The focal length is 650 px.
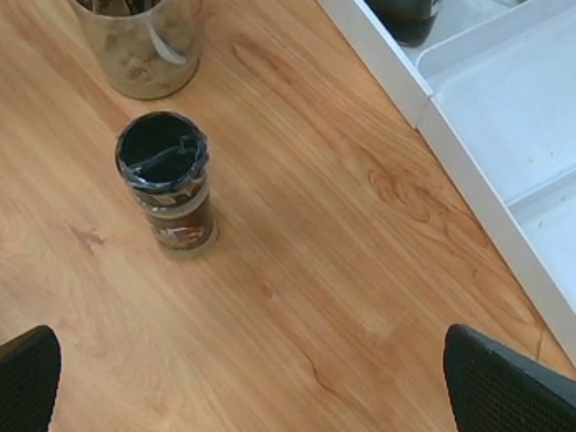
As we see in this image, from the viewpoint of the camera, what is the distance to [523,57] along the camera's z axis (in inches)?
16.85

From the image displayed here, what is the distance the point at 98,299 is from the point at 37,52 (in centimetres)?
17.5

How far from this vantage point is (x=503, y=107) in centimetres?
41.5

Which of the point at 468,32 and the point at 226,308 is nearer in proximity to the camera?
the point at 226,308

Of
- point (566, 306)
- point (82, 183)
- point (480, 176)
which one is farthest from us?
point (82, 183)

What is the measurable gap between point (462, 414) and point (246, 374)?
9.09 inches

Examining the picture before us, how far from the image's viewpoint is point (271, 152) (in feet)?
1.33

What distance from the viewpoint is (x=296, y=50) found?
16.95 inches

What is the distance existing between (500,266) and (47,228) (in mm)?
272

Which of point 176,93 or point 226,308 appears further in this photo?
point 176,93

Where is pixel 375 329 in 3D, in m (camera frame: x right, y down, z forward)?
(0.050, 0.066, 0.369)

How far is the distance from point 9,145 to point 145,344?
156mm

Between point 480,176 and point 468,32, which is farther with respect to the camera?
point 468,32

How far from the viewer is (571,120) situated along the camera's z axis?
41.3 centimetres

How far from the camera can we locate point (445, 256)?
1.264ft

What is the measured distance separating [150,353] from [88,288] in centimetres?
5.4

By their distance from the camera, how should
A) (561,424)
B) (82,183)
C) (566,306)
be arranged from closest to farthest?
(561,424) < (566,306) < (82,183)

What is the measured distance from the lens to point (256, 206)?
39.2 centimetres

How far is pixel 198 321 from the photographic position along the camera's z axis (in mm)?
367

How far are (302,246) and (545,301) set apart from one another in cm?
13.9

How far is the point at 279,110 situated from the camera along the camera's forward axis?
415 millimetres

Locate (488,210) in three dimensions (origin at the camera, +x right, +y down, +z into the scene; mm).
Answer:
(113, -3, 371)

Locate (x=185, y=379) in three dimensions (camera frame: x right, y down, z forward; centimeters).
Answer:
(-5.8, 9.2, 35.6)
